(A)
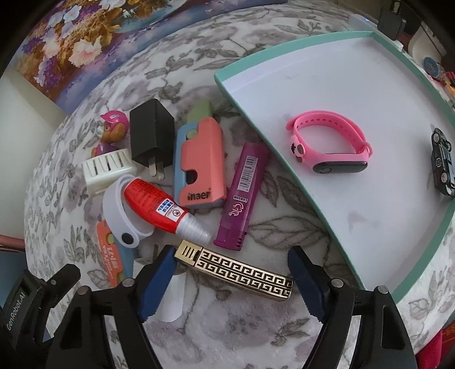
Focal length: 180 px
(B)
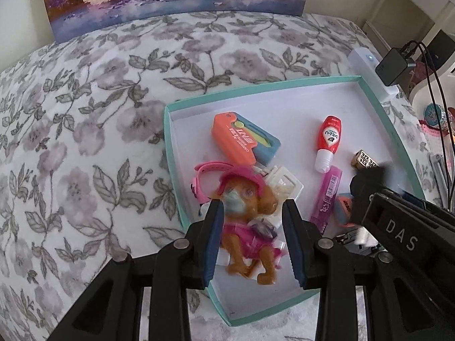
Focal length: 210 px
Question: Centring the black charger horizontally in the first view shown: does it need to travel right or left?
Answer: right

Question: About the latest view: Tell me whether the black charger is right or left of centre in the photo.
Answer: right

